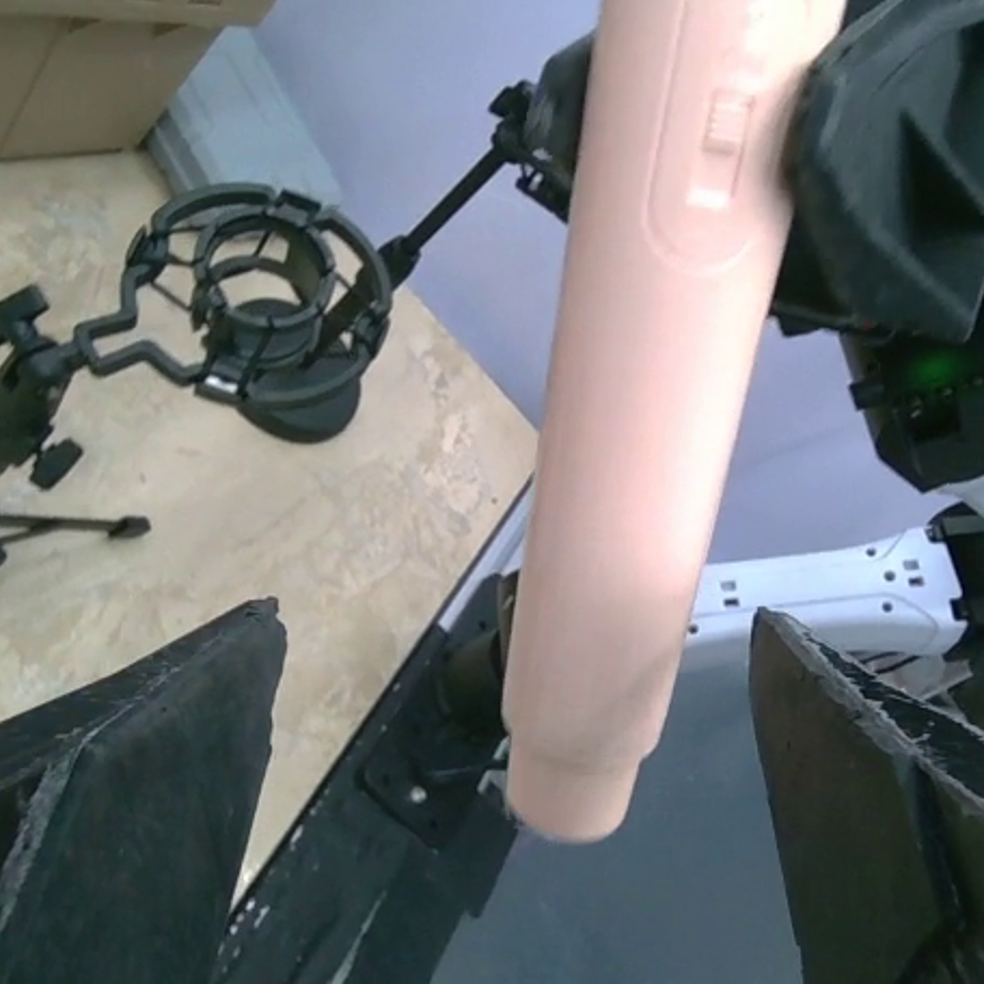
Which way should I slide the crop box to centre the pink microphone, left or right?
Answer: Right
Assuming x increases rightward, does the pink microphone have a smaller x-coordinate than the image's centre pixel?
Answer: No
